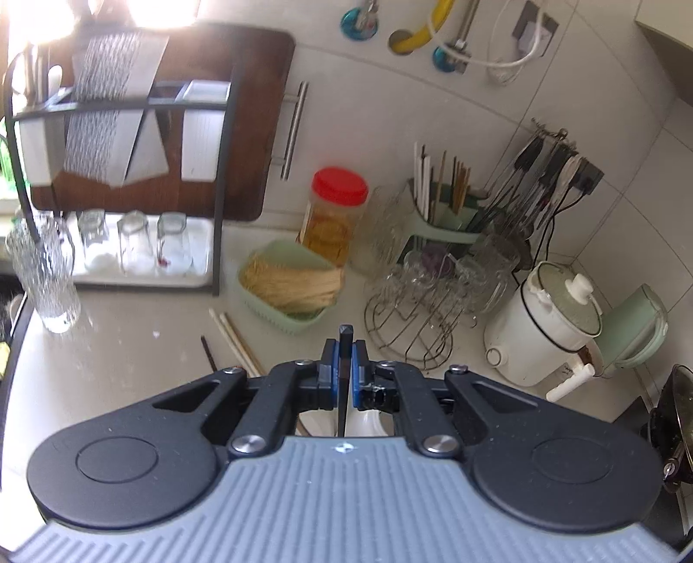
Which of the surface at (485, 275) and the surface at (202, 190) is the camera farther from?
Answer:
The surface at (485, 275).
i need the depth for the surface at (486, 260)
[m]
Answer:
0.562 metres.
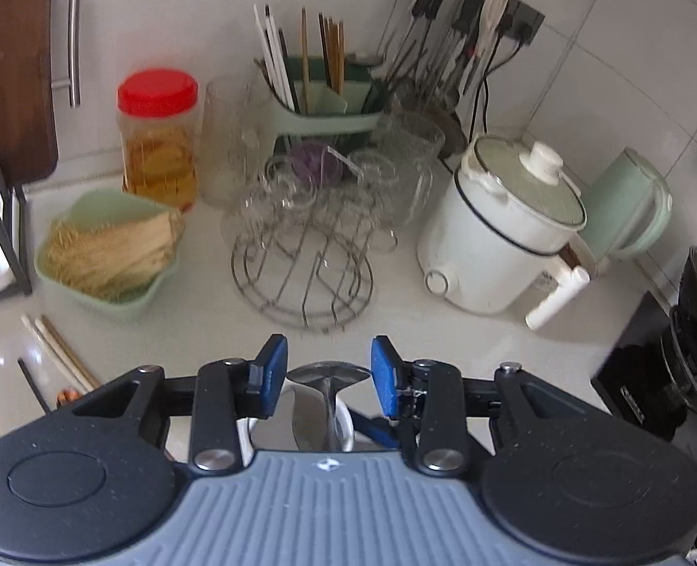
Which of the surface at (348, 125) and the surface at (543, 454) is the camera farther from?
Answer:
The surface at (348, 125).
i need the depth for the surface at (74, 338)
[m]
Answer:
0.315 metres.
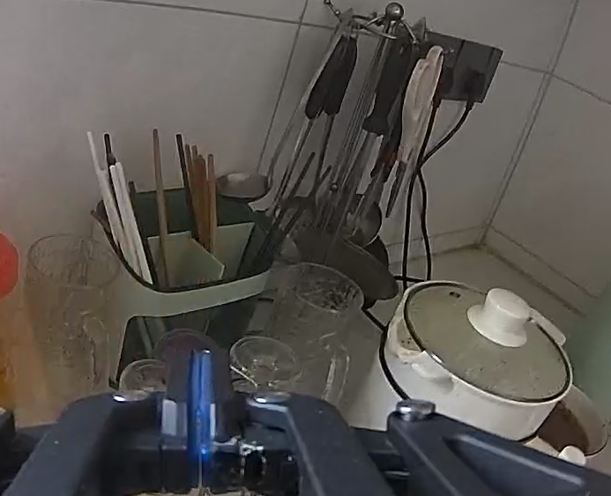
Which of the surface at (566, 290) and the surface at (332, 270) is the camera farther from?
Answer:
The surface at (566, 290).
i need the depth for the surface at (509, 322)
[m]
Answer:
0.541 metres.
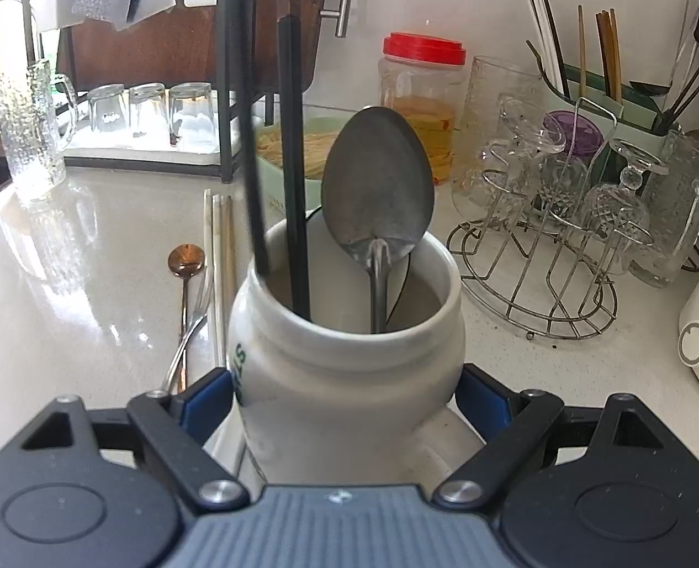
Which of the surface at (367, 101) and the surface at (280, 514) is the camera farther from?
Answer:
The surface at (367, 101).
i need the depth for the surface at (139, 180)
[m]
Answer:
0.415 metres.
